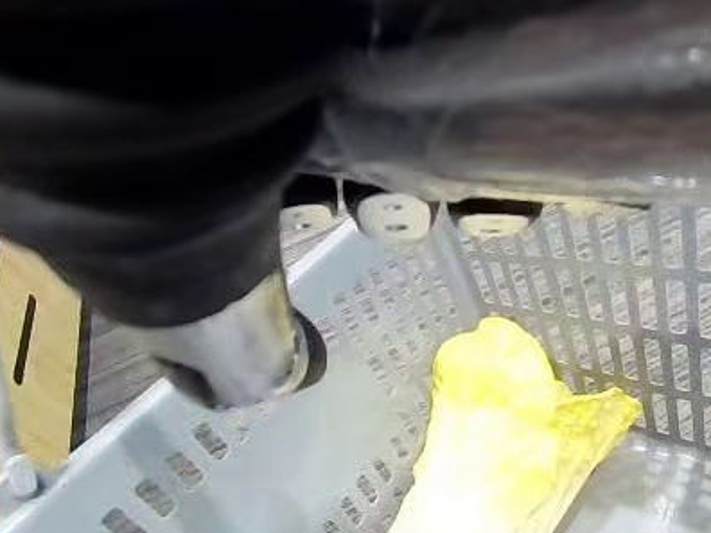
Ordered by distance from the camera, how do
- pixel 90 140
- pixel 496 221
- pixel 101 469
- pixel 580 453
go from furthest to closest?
pixel 580 453, pixel 101 469, pixel 496 221, pixel 90 140

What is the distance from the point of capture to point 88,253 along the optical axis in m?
0.067

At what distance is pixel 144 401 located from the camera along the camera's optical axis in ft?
0.653

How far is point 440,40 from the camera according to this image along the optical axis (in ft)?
0.194

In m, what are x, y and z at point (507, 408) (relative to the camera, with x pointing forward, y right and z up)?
(0.267, 0.076, -0.071)

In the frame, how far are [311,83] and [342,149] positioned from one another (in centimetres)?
1.3

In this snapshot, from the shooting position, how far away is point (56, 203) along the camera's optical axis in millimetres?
63

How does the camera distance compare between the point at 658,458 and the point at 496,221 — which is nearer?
the point at 496,221

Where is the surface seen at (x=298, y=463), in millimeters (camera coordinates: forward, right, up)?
(252, -25, -90)

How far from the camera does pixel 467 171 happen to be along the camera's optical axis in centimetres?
7.0

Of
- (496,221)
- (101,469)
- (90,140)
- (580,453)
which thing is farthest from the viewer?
(580,453)

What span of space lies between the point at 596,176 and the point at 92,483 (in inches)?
7.39

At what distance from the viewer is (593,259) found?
0.255 metres

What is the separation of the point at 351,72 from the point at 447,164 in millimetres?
17

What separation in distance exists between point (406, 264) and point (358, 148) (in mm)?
209

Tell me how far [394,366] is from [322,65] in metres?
0.238

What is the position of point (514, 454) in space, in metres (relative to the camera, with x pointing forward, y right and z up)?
(0.256, 0.077, -0.090)

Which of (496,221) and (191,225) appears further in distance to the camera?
(496,221)

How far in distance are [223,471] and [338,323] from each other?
0.080 m

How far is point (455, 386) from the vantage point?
0.284 meters

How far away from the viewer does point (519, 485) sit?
0.821 ft

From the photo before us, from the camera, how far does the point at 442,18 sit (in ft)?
0.190
